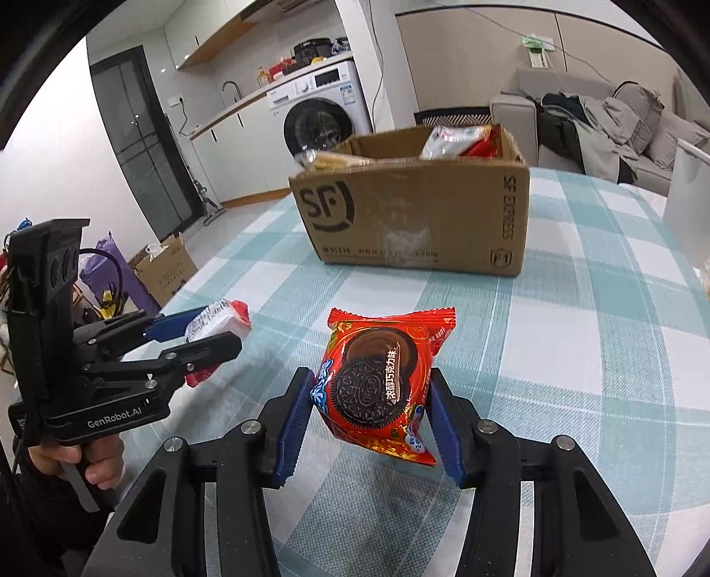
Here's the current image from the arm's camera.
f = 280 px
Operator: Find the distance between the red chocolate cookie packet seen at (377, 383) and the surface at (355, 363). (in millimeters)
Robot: It's about 12 millimeters.
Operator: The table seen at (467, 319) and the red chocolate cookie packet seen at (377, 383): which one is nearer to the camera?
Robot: The red chocolate cookie packet is closest.
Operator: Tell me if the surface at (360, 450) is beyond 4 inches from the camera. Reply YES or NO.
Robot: YES.
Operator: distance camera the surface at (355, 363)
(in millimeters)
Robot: Looks like 103 millimeters.
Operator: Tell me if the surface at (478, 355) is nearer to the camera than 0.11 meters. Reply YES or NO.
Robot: NO.
